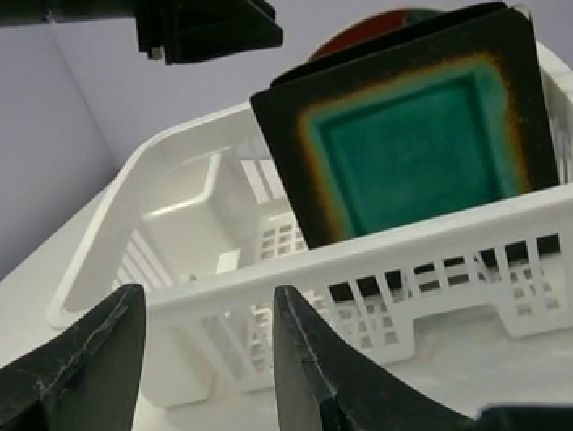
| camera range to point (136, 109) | 990 mm |
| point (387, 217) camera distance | 544 mm |
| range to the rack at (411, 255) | 414 mm |
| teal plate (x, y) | (418, 149) |
